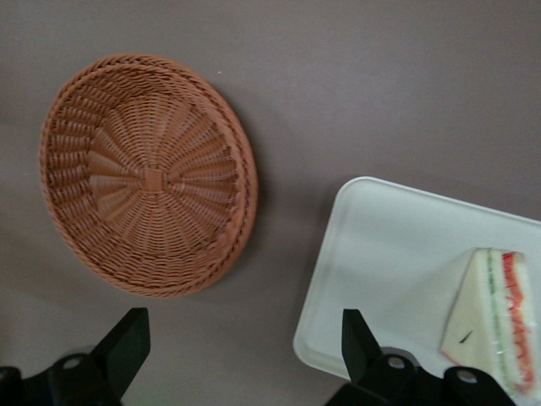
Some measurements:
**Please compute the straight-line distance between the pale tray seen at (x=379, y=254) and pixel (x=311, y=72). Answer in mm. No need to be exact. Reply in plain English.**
Somewhere around 230 millimetres.

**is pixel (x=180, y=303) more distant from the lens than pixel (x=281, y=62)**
Yes.

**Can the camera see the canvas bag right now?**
No.

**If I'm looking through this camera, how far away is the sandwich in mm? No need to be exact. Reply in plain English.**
Approximately 335 millimetres.

